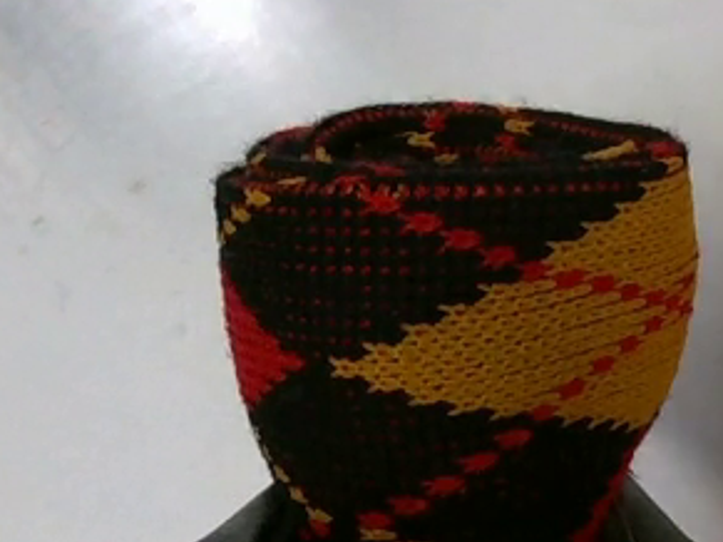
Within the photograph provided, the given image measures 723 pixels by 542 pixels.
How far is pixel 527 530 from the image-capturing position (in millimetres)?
100

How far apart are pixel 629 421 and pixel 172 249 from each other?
0.604ft

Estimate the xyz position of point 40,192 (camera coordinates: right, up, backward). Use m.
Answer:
(-0.083, 0.020, -0.273)

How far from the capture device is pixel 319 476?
102mm

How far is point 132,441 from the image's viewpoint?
0.288m

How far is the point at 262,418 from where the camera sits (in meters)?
0.108

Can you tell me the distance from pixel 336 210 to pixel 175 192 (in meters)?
0.178

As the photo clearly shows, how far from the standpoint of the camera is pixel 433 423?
94 mm

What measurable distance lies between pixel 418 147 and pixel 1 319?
0.666 feet

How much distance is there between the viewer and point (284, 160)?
0.336ft

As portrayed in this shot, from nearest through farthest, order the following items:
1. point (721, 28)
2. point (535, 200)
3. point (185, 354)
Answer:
1. point (535, 200)
2. point (721, 28)
3. point (185, 354)

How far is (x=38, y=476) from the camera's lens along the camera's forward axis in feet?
0.983

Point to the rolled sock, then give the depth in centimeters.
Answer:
[455,339], 9.1 centimeters

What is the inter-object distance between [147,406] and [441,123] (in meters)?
0.186

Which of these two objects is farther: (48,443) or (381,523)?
(48,443)

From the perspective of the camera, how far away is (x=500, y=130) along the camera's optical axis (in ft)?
0.383

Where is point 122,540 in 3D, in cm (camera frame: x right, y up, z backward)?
(-7.1, -8.1, -29.8)

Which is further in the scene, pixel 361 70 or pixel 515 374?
pixel 361 70
